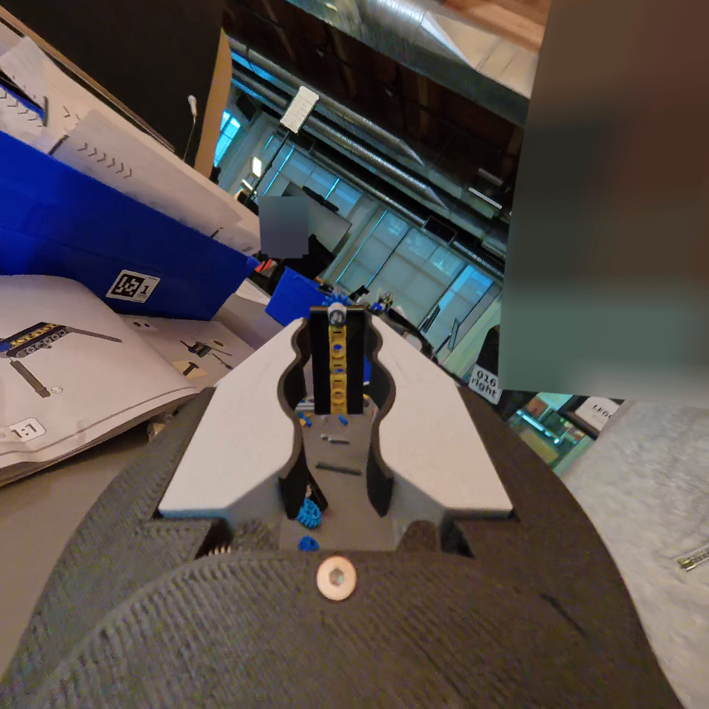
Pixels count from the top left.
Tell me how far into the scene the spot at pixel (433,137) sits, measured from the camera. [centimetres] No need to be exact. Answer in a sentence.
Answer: From the viewpoint of this photo, the spot at pixel (433,137) is 461 cm away.
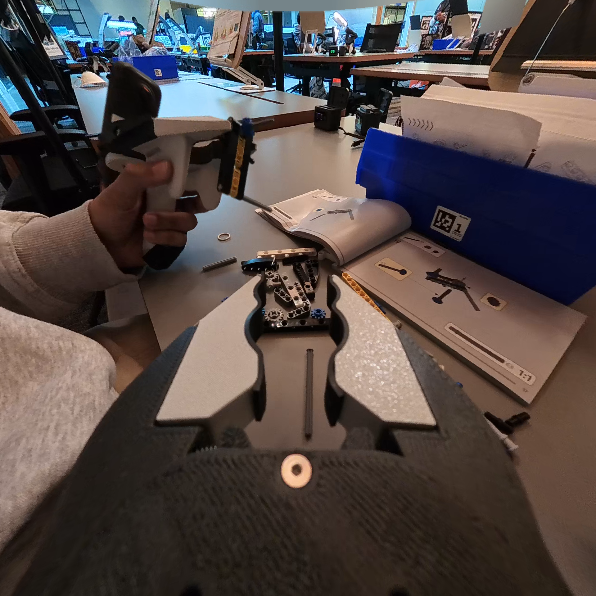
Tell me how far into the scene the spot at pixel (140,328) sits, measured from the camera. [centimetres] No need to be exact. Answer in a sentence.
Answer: From the viewpoint of this photo, the spot at pixel (140,328) is 24 cm away.
